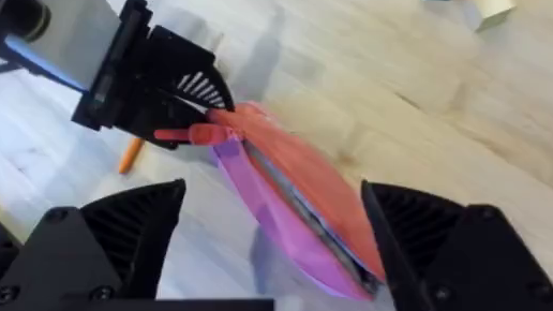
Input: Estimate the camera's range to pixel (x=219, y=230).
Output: Close to 409 mm.
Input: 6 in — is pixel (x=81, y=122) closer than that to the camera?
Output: no
